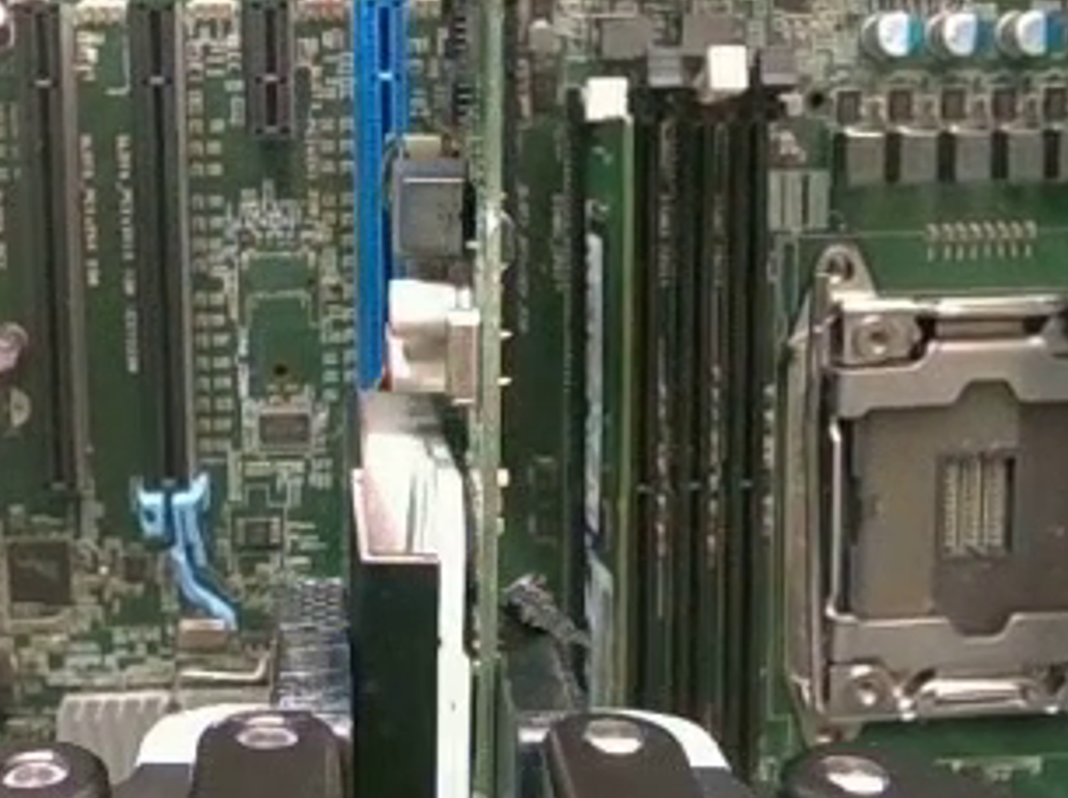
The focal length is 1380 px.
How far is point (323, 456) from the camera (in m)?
0.264
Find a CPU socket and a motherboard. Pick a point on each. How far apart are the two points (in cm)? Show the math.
CPU socket: at (971, 442), depth ≈ 26.6 cm
Motherboard: at (831, 127), depth ≈ 26.1 cm
Offset across the image ≈ 6.8 cm
Depth offset = 26.6 − 26.1 = 0.5 cm
Total distance = √(offset across the image² + depth offset²) = √(6.8² + 0.5²) = 6.8 cm
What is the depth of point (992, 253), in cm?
26.5
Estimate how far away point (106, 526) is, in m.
0.263
